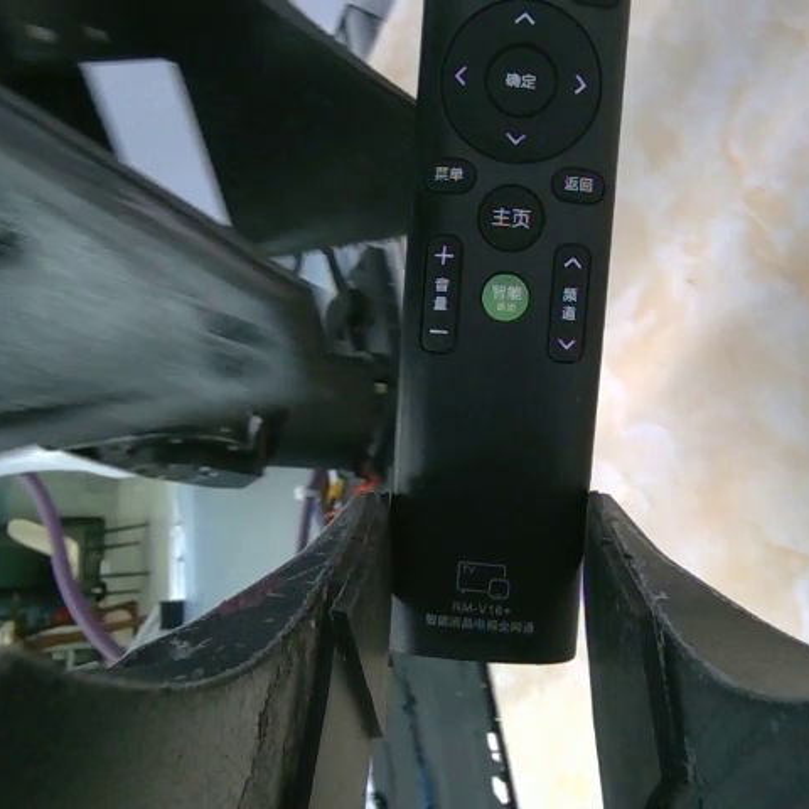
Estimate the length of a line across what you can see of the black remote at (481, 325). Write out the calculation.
Physical size ~ 3.7 cm
Endpoints: (405, 320), (602, 334)
Apparent size = sqrt((602 - 405)**2 + (334 - 320)**2) = 197 px
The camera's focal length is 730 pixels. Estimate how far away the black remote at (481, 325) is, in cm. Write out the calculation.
Distance from the camera = focal length * physical size / apparent size = 730 * 3.7 / 197 = 13.7 cm
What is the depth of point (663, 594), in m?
0.092
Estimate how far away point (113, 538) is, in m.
4.226
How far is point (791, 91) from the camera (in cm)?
21.1
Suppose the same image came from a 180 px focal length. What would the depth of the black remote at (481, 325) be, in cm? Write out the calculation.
Distance from the camera = focal length * physical size / apparent size = 180 * 3.7 / 197 = 3.4 cm
